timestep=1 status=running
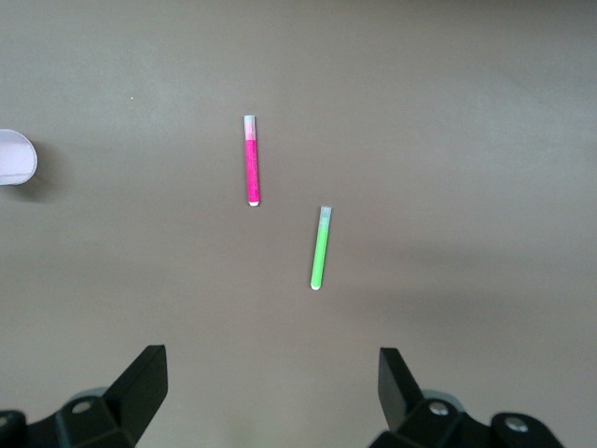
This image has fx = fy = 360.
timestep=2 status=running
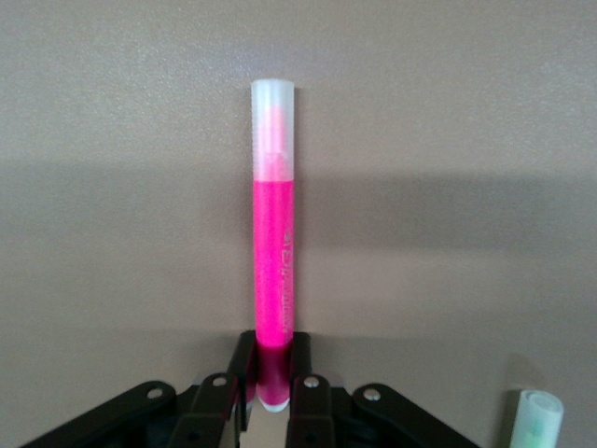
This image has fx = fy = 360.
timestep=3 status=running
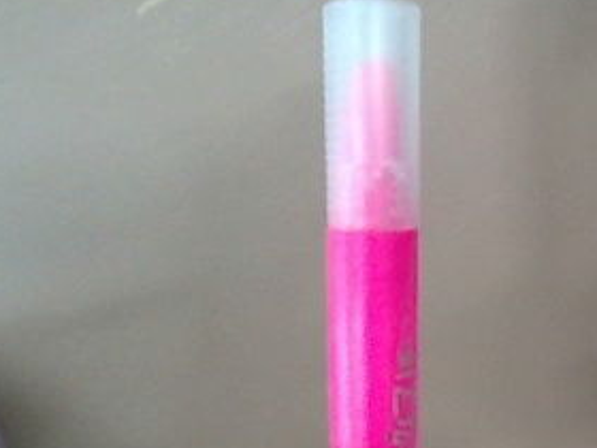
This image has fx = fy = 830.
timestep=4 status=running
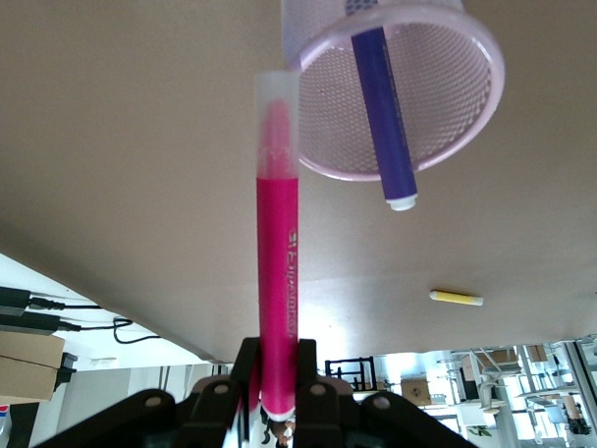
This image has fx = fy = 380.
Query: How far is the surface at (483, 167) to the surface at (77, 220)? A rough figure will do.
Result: 41 cm
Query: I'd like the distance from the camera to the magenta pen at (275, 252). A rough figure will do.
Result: 13 cm
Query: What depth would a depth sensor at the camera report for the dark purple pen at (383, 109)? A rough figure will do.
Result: 16 cm
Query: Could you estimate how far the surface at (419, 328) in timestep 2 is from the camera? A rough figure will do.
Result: 15 cm
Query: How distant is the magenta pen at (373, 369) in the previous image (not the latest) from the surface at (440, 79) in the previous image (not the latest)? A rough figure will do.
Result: 11 cm
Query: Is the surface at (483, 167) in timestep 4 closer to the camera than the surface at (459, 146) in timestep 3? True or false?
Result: False
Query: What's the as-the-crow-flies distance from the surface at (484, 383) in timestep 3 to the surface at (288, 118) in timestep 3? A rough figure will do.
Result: 10 cm
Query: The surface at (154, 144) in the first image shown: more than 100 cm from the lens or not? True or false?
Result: False
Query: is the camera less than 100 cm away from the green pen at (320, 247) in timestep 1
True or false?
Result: True
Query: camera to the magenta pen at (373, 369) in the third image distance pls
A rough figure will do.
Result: 13 cm
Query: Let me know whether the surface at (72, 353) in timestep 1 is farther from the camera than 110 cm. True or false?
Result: False
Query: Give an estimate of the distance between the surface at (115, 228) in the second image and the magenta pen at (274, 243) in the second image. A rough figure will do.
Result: 7 cm
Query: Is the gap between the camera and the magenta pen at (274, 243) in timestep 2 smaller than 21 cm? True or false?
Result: True
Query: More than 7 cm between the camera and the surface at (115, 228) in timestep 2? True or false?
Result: True
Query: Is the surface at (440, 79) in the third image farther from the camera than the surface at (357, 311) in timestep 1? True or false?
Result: False
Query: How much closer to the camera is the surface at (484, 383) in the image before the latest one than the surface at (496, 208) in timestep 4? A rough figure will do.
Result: 17 cm
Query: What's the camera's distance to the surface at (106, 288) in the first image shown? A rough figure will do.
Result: 58 cm
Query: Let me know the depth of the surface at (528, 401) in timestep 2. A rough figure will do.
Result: 15 cm
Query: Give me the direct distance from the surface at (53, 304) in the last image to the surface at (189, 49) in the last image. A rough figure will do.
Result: 59 cm
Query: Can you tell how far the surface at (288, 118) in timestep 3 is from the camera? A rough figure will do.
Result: 24 cm
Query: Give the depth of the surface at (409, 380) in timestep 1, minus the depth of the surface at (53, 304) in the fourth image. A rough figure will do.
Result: -52 cm
